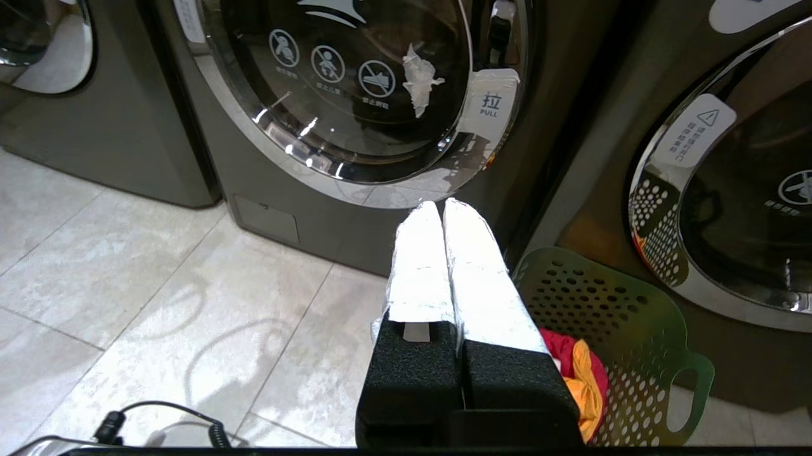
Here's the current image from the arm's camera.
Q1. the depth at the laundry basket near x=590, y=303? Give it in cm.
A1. 80.5 centimeters

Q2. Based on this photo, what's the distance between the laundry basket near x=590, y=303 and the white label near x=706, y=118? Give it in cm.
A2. 42.0 centimeters

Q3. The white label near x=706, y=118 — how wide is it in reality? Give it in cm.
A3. 5.6 centimeters

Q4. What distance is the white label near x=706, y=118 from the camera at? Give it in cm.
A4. 49.2 centimeters

